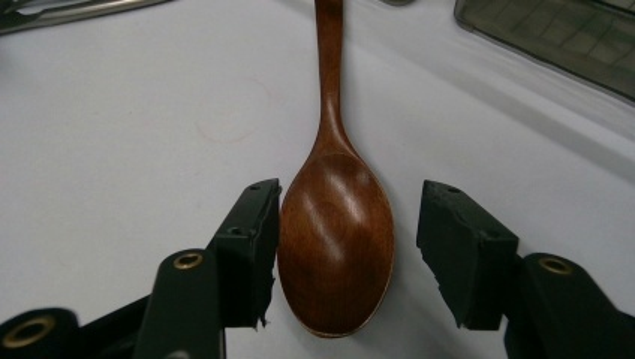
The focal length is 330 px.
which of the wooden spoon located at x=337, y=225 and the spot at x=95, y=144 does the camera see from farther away The spot at x=95, y=144
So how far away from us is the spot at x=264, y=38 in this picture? 18 cm
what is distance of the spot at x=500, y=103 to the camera 13 cm
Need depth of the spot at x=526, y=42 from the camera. 14 cm
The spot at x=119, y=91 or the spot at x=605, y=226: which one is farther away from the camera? The spot at x=119, y=91
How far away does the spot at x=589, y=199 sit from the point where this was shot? 11 cm
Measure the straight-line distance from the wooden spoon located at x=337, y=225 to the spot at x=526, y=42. 11 cm
